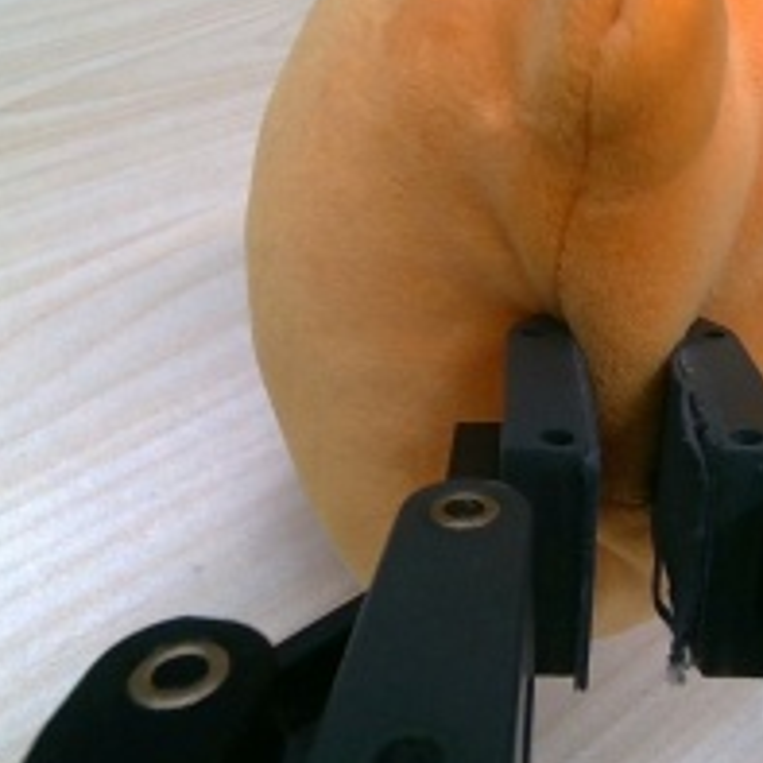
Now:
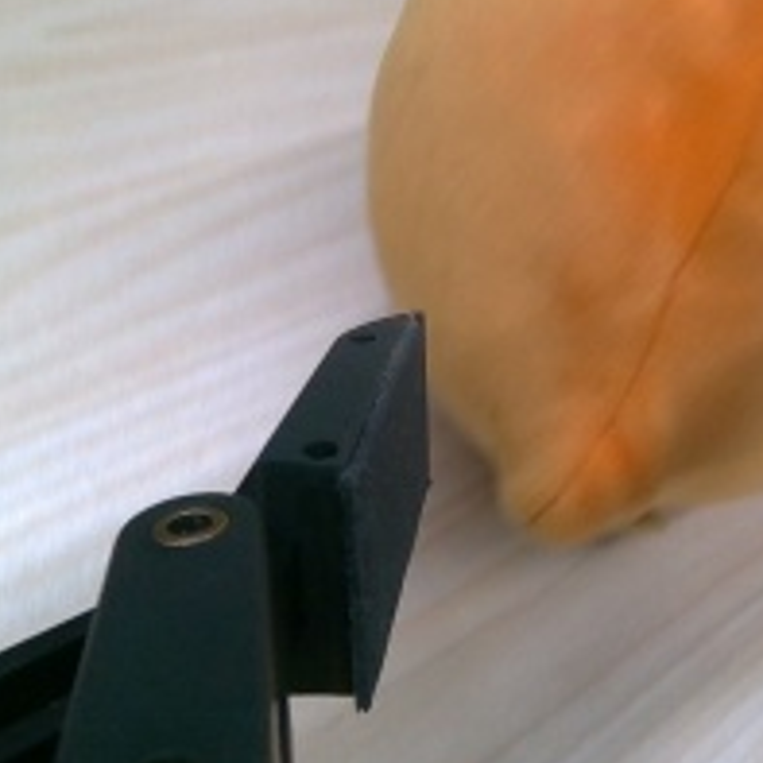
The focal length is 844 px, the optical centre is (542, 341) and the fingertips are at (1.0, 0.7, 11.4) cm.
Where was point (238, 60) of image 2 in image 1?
[186, 121]
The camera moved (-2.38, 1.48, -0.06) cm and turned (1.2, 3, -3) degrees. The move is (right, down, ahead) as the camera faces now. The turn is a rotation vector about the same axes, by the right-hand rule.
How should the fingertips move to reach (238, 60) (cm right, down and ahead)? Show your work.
Match in image 1: (186, 121)
Lens distortion: small
Corrected for the turn = (186, 121) rotated by (-1.2, -3, 3) degrees = (147, 115)
Parallax in x = 147 - 238 = -91 px
Pixels from centre = 147 - 542 = -395 px
Depth = (focal length · move right - pixels from centre · move ahead) / parallax = (844 · (-2.38) - (-395) · (-0.06)) / (-91) = (-2008.72 - 23.7) / (-91) = -2032.42 / (-91) = 22.3 cm
Right of the camera = (x - centre x) · depth / focal length = (238 - 542) · 22.3 / 844 = -8.0 cm
Down from the camera = (y - centre y) · depth / focal length = (60 - 341) · 22.3 / 844 = -7.4 cm
From the fingertips = (right, down, depth) - fingertips = (-8.0, -7.4, 22.3) - (1.0, 0.7, 11.4) = (-9.0, -8.1, 10.9) cm
Between the fingers? no
